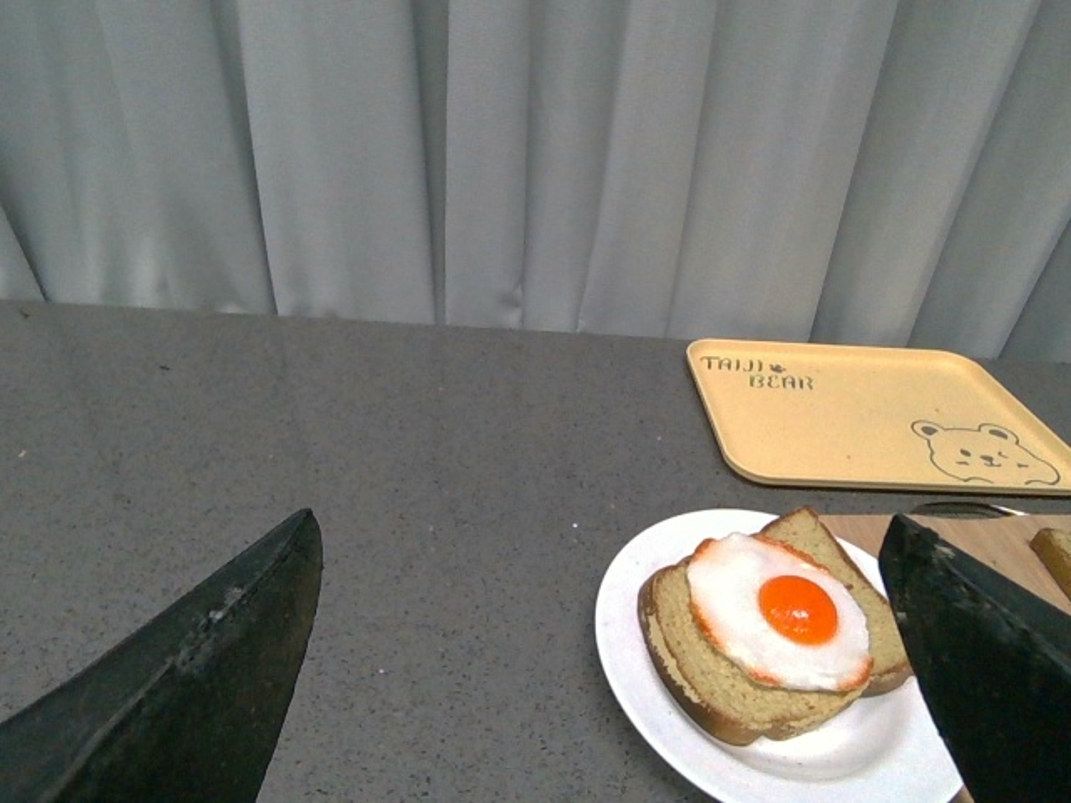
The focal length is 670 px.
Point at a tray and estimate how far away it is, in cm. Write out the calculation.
Pixel: (805, 414)
Opposite edges: (707, 410), (1045, 425)
Size in the image = √((1045 − 707)² + (425 − 410)²) = 338 px
Real size ≈ 32.4 cm
Distance from the camera = focal length × real size / size in the image = 670 × 32.4 / 338 = 64.2 cm
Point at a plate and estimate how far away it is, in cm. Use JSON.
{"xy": [845, 748], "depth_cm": 33.7}
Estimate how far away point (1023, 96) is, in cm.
61.2
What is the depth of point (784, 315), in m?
0.716
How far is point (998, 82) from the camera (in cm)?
58.5
